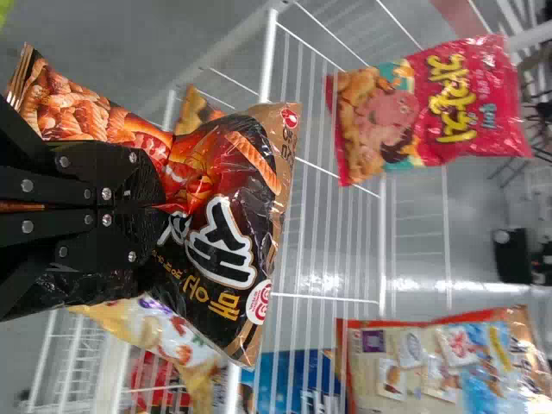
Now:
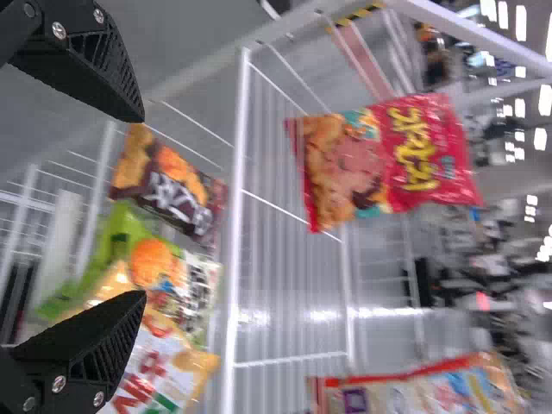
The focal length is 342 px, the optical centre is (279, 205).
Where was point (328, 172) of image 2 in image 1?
[359, 127]
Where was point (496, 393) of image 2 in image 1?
[516, 347]
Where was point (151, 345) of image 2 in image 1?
hidden
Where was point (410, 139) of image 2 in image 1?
[447, 88]
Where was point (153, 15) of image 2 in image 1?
out of view
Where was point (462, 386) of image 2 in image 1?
[480, 337]
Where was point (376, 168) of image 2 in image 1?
[408, 120]
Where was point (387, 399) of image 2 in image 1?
[403, 342]
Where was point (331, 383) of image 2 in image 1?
[353, 324]
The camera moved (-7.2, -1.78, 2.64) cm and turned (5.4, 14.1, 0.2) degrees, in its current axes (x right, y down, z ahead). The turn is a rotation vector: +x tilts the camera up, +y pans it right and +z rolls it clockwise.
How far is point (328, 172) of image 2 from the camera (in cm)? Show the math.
Same point in image 1: (359, 127)
Lens distortion: small
Corrected for the turn = (359, 127) rotated by (-5.4, -14.1, -0.2) degrees = (273, 162)
Parallax in x = 273 - 328 = -55 px
Pixels from centre = 273 - 279 = -6 px
Depth = (focal length * move right - pixels from centre * move ahead) / parallax = (342 * (-7.2) - (-6) * 2.64) / (-55) = (-2462.4 - (-15.84)) / (-55) = -2446.56 / (-55) = 44.5 cm
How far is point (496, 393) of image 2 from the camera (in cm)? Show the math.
Same point in image 1: (516, 347)
Lens distortion: small
Corrected for the turn = (516, 347) rotated by (-5.4, -14.1, -0.2) degrees = (415, 365)
Parallax in x = 415 - 496 = -81 px
Pixels from centre = 415 - 279 = 136 px
Depth = (focal length * move right - pixels from centre * move ahead) / parallax = (342 * (-7.2) - 136 * 2.64) / (-81) = (-2462.4 - 359.04) / (-81) = -2821.44 / (-81) = 34.8 cm
